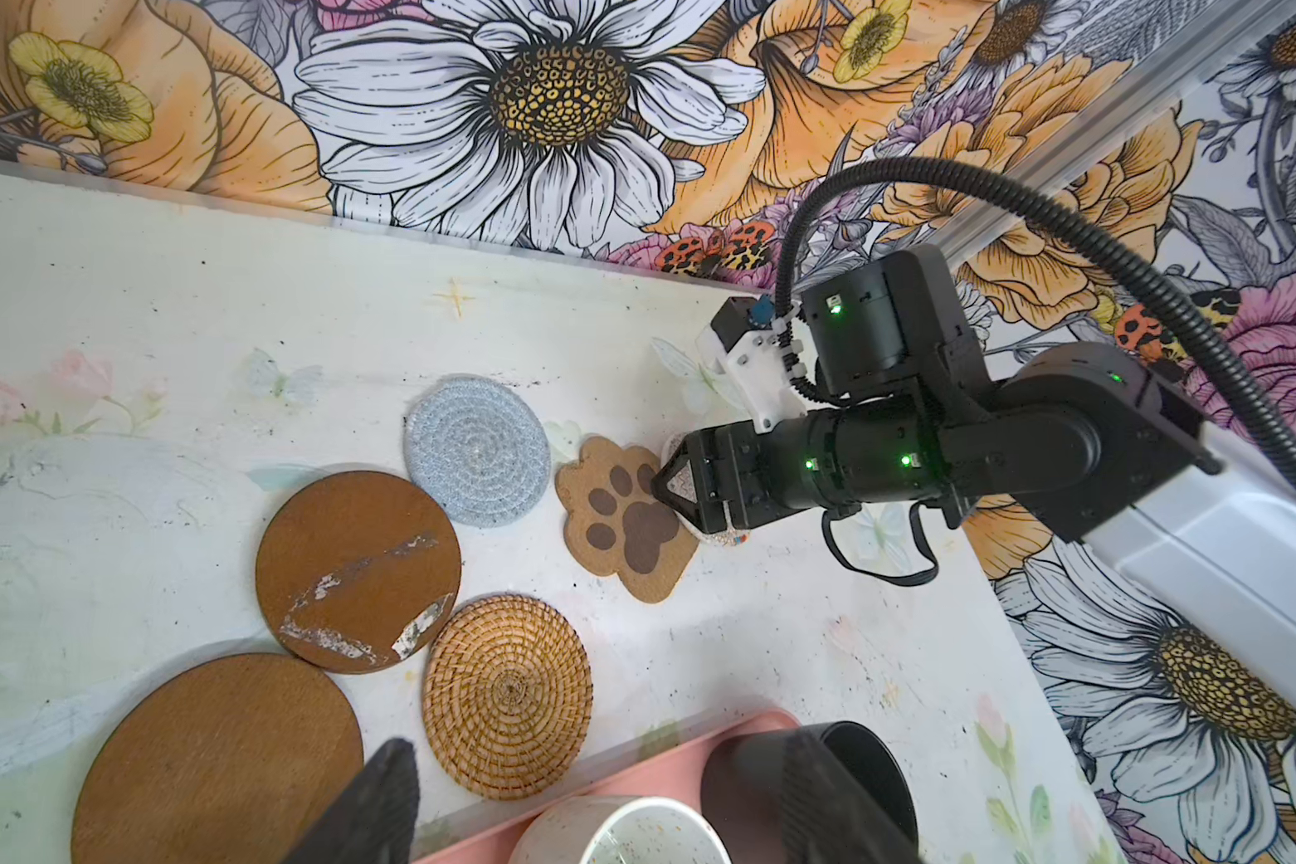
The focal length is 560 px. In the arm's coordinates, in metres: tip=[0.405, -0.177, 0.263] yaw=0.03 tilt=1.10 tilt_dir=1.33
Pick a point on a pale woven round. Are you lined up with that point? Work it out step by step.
Pale woven round: at (509, 693)
Where the gripper would land if lowered vertically: (365, 815)
Gap right in the image ≈ 0.069 m
Gap up in the image ≈ 0.059 m
Image right, in the arm's axes = (cos(yaw), sin(yaw)) = (cos(0.03), sin(0.03)) = (1.000, 0.030)
Image up, in the arm's axes = (-sin(yaw), cos(yaw)) = (-0.030, 1.000)
Move = gap right × image right + gap up × image up = 0.069 × (1.000, 0.030) + 0.059 × (-0.030, 1.000) = (0.067, 0.061) m
Target = tip + move = (0.405, -0.177) + (0.067, 0.061) = (0.472, -0.116) m
Distance to move = √(0.067² + 0.061²) = 0.091 m
Lined up (within 0.02 m)? 0.091 ≥ 0.02, so no
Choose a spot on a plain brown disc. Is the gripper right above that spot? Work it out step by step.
Plain brown disc: at (226, 763)
Where the gripper would land if lowered vertically: (365, 815)
Gap right in the image ≈ -0.065 m
Gap up in the image ≈ 0.019 m
Image right, in the arm's axes = (cos(yaw), sin(yaw)) = (cos(0.03), sin(0.03)) = (1.000, 0.030)
Image up, in the arm's axes = (-sin(yaw), cos(yaw)) = (-0.030, 1.000)
Move = gap right × image right + gap up × image up = -0.065 × (1.000, 0.030) + 0.019 × (-0.030, 1.000) = (-0.066, 0.017) m
Target = tip + move = (0.405, -0.177) + (-0.066, 0.017) = (0.339, -0.160) m
Distance to move = √((-0.066)² + 0.017²) = 0.068 m
Lined up (within 0.02 m)? 0.068 ≥ 0.02, so no
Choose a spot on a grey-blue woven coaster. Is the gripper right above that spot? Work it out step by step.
Grey-blue woven coaster: at (475, 434)
Where the gripper would land if lowered vertically: (365, 815)
Gap right in the image ≈ 0.029 m
Gap up in the image ≈ 0.217 m
Image right, in the arm's axes = (cos(yaw), sin(yaw)) = (cos(0.03), sin(0.03)) = (1.000, 0.030)
Image up, in the arm's axes = (-sin(yaw), cos(yaw)) = (-0.030, 1.000)
Move = gap right × image right + gap up × image up = 0.029 × (1.000, 0.030) + 0.217 × (-0.030, 1.000) = (0.022, 0.218) m
Target = tip + move = (0.405, -0.177) + (0.022, 0.218) = (0.427, 0.041) m
Distance to move = √(0.022² + 0.218²) = 0.219 m
Lined up (within 0.02 m)? 0.219 ≥ 0.02, so no
